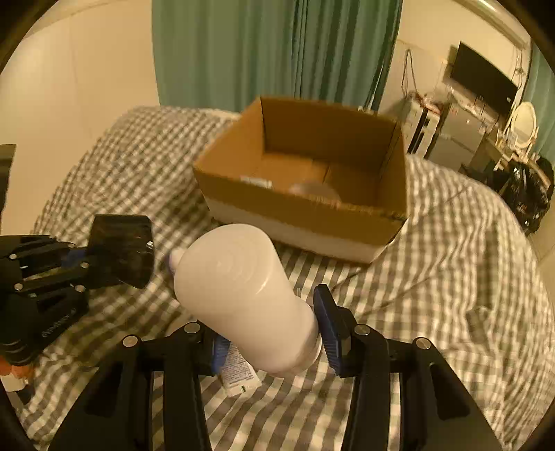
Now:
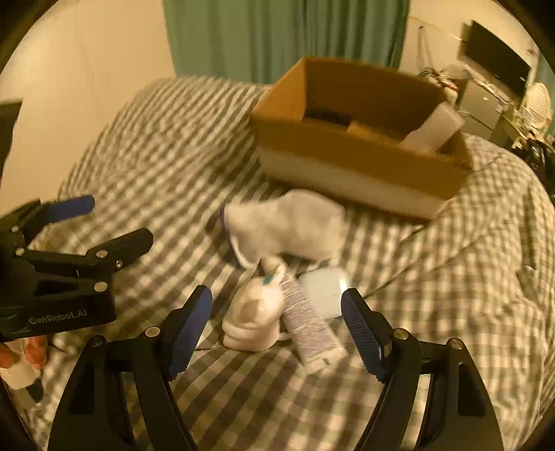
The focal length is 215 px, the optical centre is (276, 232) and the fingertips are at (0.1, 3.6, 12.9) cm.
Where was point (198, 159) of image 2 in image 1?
[160, 197]
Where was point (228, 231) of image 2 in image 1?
[172, 273]
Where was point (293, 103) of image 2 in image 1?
[247, 146]
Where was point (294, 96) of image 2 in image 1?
[248, 138]
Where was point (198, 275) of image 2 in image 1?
[151, 306]
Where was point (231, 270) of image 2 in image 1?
[177, 304]
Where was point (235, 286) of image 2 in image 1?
[179, 318]
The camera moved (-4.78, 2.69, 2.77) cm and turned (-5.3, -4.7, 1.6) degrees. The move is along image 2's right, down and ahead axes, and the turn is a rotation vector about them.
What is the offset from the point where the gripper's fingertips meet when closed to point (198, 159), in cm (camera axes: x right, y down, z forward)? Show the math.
In image 1: (160, 197)
Lens distortion: too large to triangulate
Estimated depth ≈ 27.7 cm
Right of the camera ≈ -11.1 cm
Down from the camera ≈ -10.4 cm
From the fingertips = (right, down, depth) - fingertips = (-11.1, -10.4, 27.7) - (0.1, 3.6, 12.9) = (-11.2, -14.0, 14.8) cm
Between the fingers? no
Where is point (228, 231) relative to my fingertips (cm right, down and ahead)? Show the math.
In image 1: (172, 273)
Lens distortion: too large to triangulate
Estimated depth ≈ 19.6 cm
Right of the camera ≈ -4.5 cm
Down from the camera ≈ -0.2 cm
From the fingertips = (right, down, depth) - fingertips = (-4.5, -0.2, 19.6) - (0.1, 3.6, 12.9) = (-4.6, -3.8, 6.7) cm
Between the fingers? no
